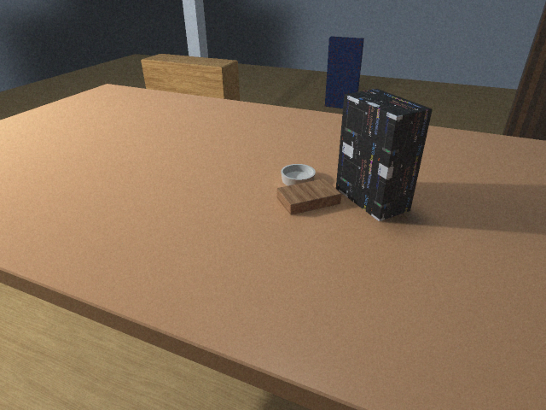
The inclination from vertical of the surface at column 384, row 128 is 0 degrees.
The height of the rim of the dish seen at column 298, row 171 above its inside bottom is 1 cm.
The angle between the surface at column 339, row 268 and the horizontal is 0 degrees.
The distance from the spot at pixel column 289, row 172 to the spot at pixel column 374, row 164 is 17 cm.
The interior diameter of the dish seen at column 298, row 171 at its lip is 5 cm.
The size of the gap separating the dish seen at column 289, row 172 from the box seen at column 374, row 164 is 4 cm.
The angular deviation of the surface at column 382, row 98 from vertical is 90 degrees.
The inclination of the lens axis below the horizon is 32 degrees.
